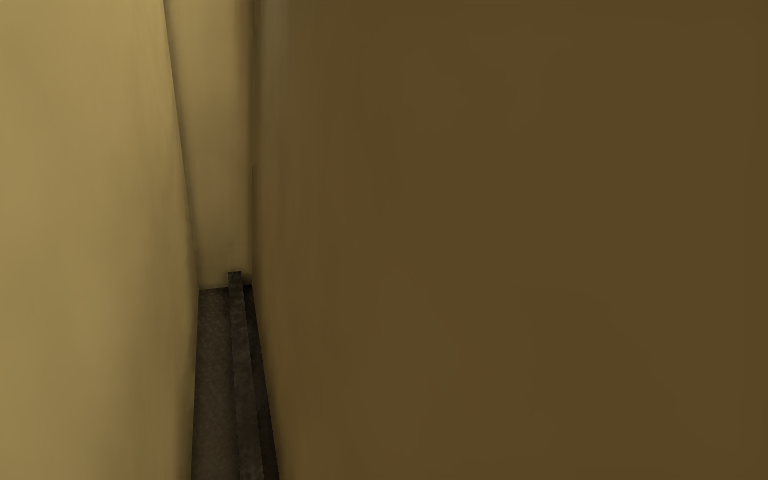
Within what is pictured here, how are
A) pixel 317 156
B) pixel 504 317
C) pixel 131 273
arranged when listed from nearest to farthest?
pixel 504 317, pixel 317 156, pixel 131 273

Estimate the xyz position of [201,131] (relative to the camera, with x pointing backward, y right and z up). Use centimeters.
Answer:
(-106.9, -66.8, 39.7)

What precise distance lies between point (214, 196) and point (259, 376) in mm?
762

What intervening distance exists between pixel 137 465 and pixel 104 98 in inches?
19.52

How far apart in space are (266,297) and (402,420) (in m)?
0.88

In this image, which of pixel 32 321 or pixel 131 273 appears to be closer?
pixel 32 321

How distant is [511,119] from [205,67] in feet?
3.87

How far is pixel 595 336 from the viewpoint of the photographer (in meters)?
0.11

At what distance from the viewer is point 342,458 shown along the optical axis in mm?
369

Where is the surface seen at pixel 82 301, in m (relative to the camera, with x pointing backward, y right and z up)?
(-0.280, -0.289, -0.059)

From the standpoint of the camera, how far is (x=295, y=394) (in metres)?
0.62

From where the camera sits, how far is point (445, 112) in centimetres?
17.2

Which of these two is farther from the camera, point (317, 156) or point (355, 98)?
point (317, 156)

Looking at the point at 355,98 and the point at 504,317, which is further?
the point at 355,98

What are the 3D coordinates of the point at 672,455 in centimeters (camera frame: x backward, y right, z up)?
(-9.0, 8.9, -6.7)

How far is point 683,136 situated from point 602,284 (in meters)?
0.05

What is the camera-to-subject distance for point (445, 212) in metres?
0.18

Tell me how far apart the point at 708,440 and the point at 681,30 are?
0.12 metres

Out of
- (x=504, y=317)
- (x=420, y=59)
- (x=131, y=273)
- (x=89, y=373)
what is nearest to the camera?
(x=504, y=317)

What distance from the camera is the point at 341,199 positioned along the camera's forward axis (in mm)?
329

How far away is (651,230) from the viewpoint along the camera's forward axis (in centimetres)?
9.2

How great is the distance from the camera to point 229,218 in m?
1.30

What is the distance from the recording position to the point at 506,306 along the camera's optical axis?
0.14m
